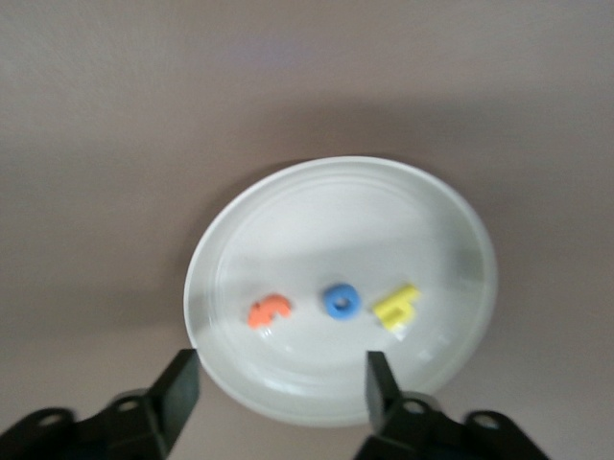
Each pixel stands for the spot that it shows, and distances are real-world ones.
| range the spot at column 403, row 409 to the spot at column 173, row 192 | 178 millimetres |
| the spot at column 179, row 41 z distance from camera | 196 millimetres |
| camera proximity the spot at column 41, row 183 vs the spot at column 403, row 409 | The spot at column 403, row 409 |
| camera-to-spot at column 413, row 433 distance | 99 millimetres |
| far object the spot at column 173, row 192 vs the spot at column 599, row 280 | The spot at column 599, row 280 |
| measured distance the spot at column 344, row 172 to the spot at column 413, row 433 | 150 millimetres |
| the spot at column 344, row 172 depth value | 219 millimetres |
